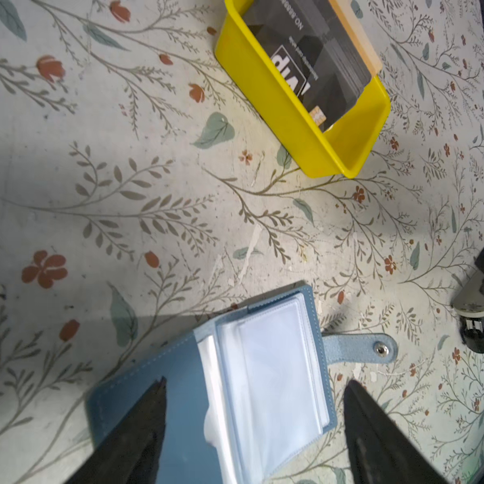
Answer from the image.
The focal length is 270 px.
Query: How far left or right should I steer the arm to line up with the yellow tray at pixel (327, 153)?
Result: 5.0 centimeters to the right
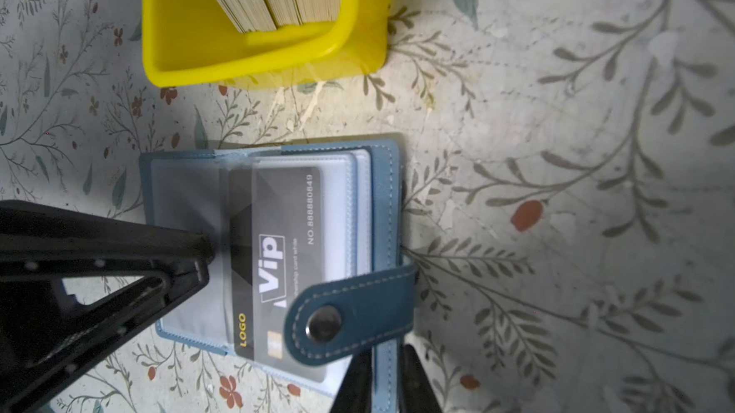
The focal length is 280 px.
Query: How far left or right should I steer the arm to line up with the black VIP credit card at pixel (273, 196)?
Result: 4.7 centimeters to the left
